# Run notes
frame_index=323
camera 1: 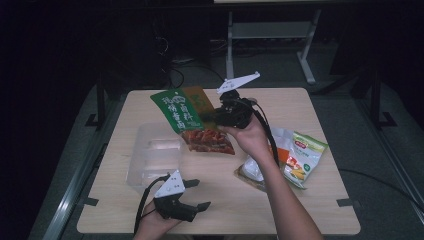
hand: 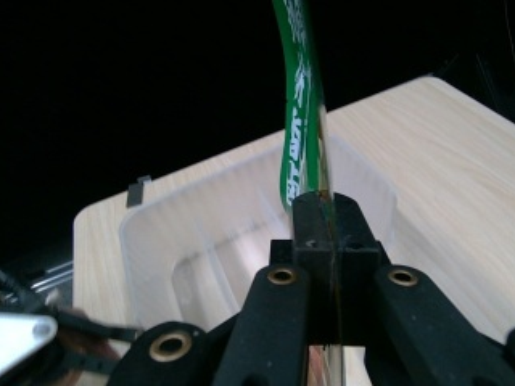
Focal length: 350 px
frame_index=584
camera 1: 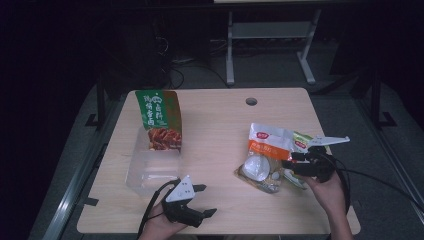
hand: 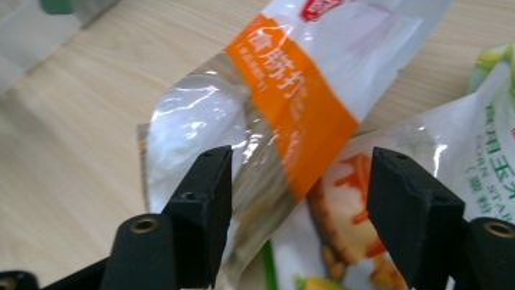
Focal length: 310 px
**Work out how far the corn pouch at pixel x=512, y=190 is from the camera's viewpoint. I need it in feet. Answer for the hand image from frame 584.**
About 0.4 ft

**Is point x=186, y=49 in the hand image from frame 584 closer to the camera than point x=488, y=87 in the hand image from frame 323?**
Yes

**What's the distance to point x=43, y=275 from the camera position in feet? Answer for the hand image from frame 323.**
About 4.2 ft

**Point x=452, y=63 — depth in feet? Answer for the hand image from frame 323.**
About 4.3 ft

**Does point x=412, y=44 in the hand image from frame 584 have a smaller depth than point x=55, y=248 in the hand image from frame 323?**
Yes

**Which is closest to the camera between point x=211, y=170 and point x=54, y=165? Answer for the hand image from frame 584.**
Point x=211, y=170

